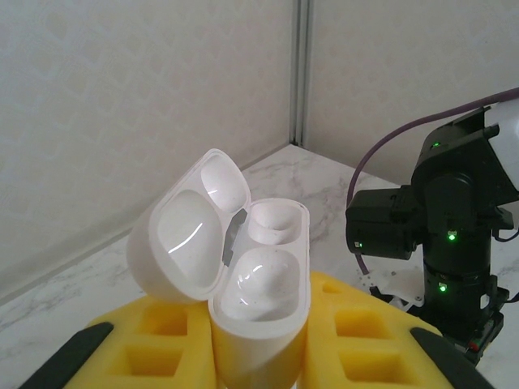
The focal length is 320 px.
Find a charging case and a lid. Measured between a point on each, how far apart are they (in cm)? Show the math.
Charging case: pixel (222, 249), depth ≈ 8.0 cm
Lid: pixel (181, 241), depth ≈ 6.9 cm
Gap in the image plane ≈ 0.9 cm
Depth gap = 8.0 − 6.9 = 1.1 cm
Distance = √(gap in the image plane² + depth gap²) = √(0.9² + 1.1²) = 1.4 cm
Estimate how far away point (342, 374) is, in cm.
5.1
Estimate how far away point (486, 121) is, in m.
0.233
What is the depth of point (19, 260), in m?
0.475
